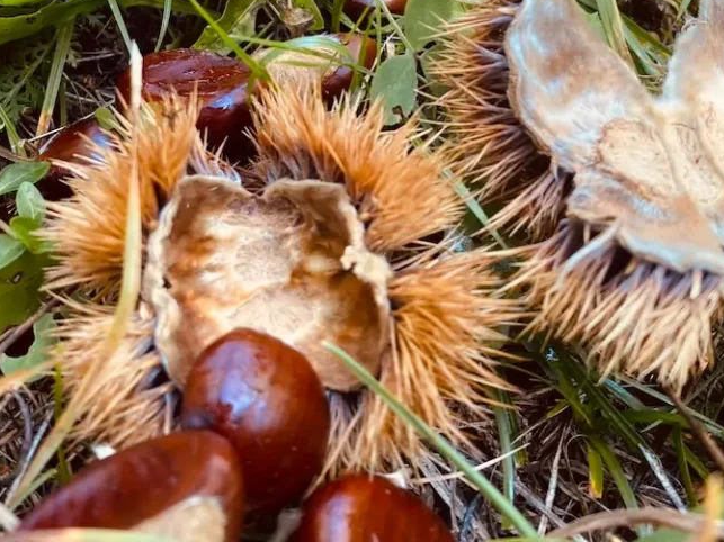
The width across the small chestnut at 261,412 works out to 2 centimetres.
The physical width of the split husk half at 283,270 comes out to 8 centimetres.
In the comparison between the small chestnut at 261,412 and the broad green leaf at 57,15, the closer to the camera is the small chestnut.
The split husk half at 283,270 is at a depth of 25 centimetres.
A string stretched from the small chestnut at 261,412 to the split husk half at 283,270 would measure 5 centimetres.
